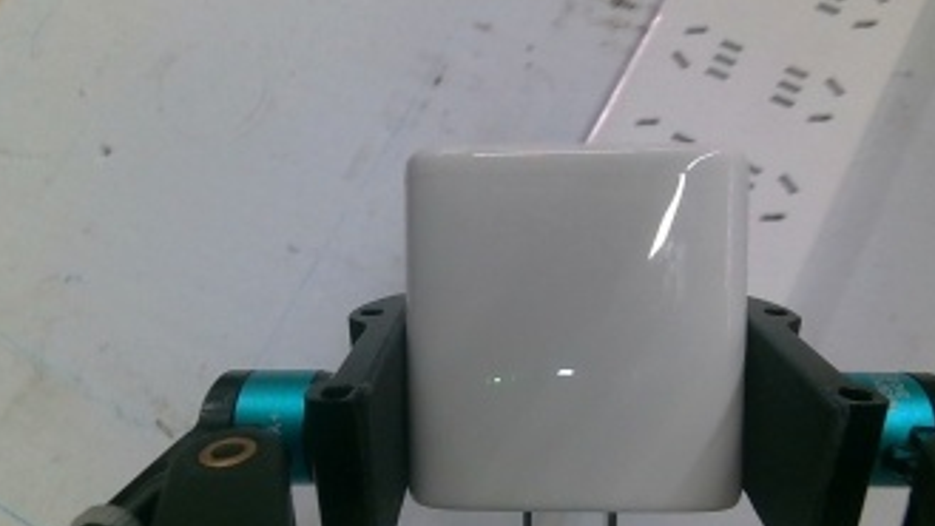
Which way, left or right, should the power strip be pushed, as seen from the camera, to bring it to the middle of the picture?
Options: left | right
left

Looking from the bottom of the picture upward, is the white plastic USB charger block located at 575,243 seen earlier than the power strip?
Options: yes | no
yes

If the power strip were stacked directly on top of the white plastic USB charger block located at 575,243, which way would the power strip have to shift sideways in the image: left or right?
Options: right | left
left

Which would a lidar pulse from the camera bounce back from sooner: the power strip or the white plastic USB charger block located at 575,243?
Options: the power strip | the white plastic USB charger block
the white plastic USB charger block

